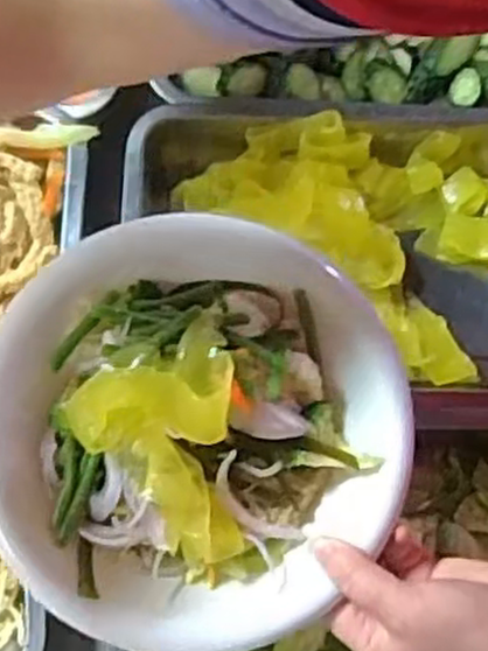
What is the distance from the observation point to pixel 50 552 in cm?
42.2

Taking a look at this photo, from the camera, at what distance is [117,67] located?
32.5cm

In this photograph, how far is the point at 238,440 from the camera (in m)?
0.419

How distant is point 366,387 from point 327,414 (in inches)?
1.00

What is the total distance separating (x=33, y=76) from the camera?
32.5 centimetres

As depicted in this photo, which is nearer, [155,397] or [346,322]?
[155,397]

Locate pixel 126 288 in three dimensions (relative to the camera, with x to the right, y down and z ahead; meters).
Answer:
(-0.059, -0.018, 0.456)

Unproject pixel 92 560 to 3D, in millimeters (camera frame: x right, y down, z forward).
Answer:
(-74, 115, 430)

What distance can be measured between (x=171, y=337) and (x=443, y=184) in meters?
0.285

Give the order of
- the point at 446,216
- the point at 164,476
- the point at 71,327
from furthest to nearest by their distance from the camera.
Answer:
the point at 446,216 → the point at 71,327 → the point at 164,476

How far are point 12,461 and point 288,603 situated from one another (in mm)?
151

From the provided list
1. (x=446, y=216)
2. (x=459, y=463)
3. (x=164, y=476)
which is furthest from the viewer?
(x=446, y=216)

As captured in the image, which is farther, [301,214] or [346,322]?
[301,214]

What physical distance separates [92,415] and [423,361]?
0.853ft

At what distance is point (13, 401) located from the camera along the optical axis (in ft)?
1.426

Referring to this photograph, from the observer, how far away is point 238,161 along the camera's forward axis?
2.028 feet

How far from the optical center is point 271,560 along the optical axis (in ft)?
1.429

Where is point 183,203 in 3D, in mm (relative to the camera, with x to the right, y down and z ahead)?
(-42, -84, 630)

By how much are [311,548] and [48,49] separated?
25.6cm

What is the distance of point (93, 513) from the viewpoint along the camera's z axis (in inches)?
16.90

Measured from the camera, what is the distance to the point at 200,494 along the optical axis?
413mm

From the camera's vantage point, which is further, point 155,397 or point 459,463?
point 459,463

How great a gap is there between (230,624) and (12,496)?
0.122 meters
